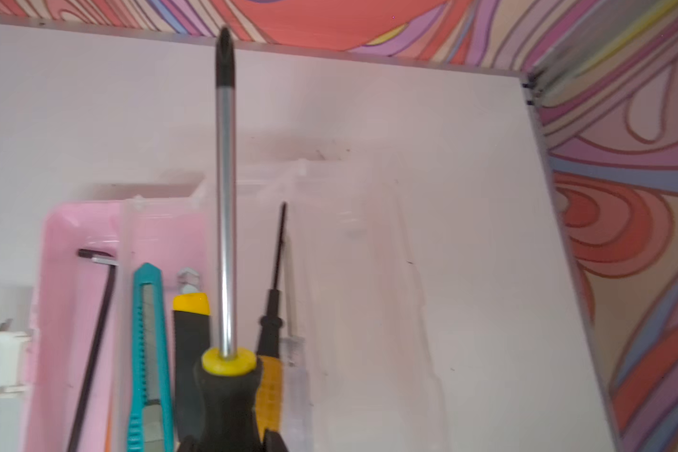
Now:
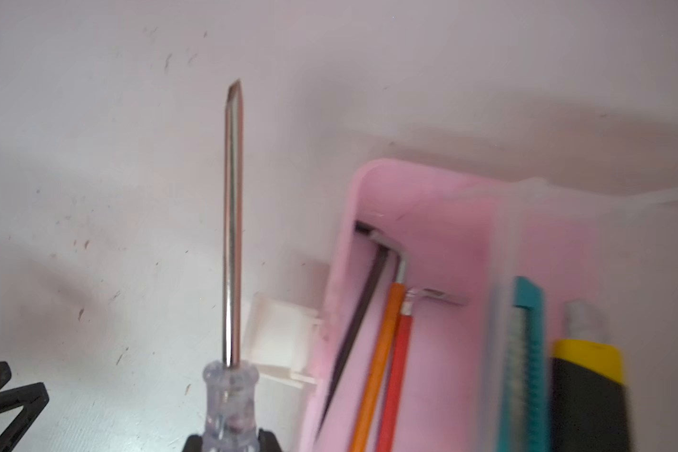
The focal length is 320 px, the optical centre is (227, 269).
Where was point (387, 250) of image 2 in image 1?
[114, 267]
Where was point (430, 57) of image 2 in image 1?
[134, 115]
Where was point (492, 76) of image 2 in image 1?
[179, 123]
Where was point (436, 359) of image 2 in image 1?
hidden
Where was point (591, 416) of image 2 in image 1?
[187, 341]
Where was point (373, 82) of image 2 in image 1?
[93, 140]
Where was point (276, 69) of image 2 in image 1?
[12, 143]
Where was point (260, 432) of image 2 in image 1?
on the gripper
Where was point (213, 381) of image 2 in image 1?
moved
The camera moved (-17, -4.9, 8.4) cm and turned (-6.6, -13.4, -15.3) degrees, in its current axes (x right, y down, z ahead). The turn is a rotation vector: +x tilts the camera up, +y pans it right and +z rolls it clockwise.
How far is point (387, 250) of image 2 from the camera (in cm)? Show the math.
In image 1: (114, 267)
Lens distortion: small
With the camera's turn undone = (114, 267) rotated by (6.6, 13.4, 15.3) degrees = (201, 212)
Shift in x = 201 - 387 = -186 px
Pixels from centre = 201 - 227 = -26 px
Depth = (focal length * move right - pixels from centre * move ahead) / shift = (320 * (-17) - (-26) * 8.4) / (-186) = (-5440 - (-218.4)) / (-186) = -5221.6 / (-186) = 28.1 cm
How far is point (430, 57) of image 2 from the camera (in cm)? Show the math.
In image 1: (134, 115)
Lens distortion: small, but non-square pixels can throw off triangulation
Estimated depth: about 32.0 cm
